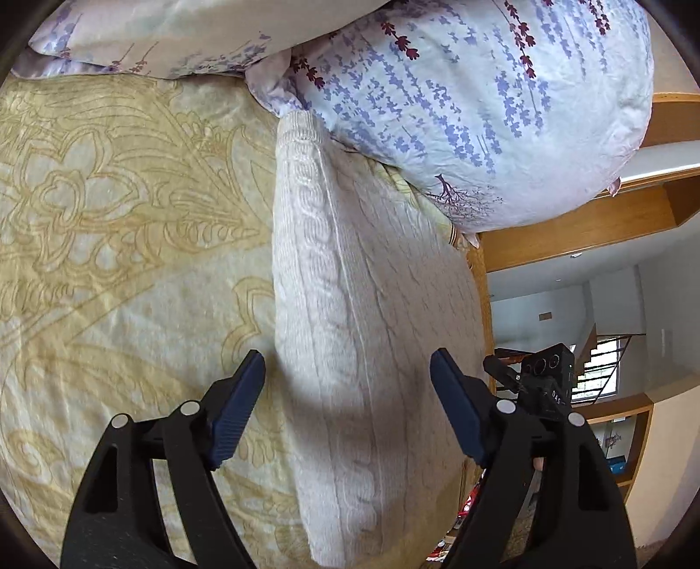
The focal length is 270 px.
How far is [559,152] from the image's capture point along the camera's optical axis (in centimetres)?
17.1

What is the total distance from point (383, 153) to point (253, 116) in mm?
115

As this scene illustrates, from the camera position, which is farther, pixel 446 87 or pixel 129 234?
pixel 446 87

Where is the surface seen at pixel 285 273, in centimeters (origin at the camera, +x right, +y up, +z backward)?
(-2.8, 0.5, -12.1)

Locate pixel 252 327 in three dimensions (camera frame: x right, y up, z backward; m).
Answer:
(-0.046, -0.020, -0.123)

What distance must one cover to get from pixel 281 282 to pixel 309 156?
7.0cm

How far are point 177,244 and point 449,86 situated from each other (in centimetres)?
19.4

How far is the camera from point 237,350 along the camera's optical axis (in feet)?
0.376

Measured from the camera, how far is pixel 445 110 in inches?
6.34

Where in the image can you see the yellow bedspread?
[110,263]

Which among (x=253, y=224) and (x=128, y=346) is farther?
(x=253, y=224)

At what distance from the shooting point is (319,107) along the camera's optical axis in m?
0.166

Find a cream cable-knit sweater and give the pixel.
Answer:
(350, 315)

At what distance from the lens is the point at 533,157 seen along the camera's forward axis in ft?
0.602

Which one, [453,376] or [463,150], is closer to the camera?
[453,376]

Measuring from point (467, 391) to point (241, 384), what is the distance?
83mm

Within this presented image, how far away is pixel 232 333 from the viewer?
0.376 ft

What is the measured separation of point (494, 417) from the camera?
2.79 inches

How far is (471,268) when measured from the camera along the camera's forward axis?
44.9cm
